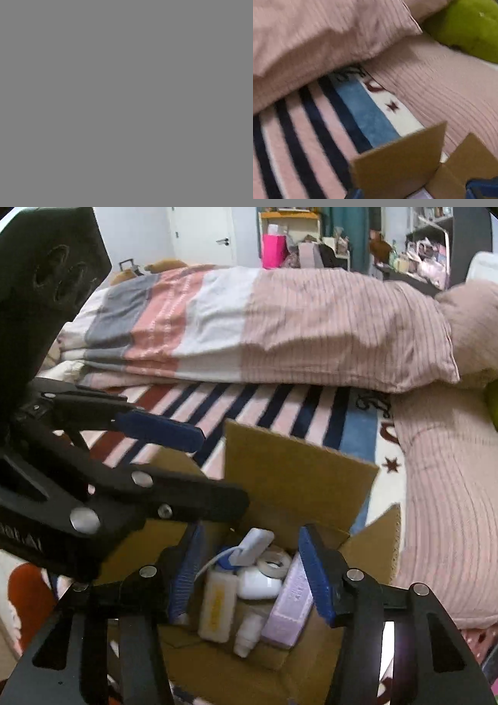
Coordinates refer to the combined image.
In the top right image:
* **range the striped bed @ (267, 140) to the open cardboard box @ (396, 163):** 30.5 centimetres
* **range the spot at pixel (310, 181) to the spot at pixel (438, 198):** 22.6 centimetres
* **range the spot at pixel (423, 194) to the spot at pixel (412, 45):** 41.8 centimetres
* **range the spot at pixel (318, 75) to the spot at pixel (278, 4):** 21.2 centimetres
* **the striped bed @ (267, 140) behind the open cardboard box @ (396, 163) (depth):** 16.3 centimetres
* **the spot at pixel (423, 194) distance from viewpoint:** 28.5 centimetres
